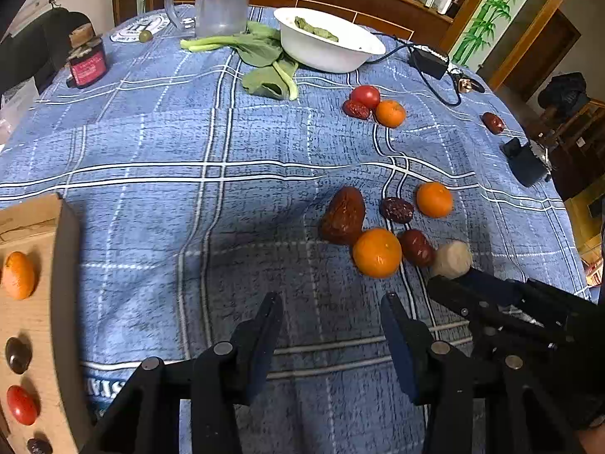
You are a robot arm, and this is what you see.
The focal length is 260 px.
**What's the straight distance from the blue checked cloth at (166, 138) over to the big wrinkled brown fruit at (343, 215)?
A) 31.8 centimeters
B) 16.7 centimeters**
B

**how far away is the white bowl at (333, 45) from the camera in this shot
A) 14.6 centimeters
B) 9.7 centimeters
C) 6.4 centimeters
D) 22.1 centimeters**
D

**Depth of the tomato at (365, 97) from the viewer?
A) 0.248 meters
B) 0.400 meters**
A

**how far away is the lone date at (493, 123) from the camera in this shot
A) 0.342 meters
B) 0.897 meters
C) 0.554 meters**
A

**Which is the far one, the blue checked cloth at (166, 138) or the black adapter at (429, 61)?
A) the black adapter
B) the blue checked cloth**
A

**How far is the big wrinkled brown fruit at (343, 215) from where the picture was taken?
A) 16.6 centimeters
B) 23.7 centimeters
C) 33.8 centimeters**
A

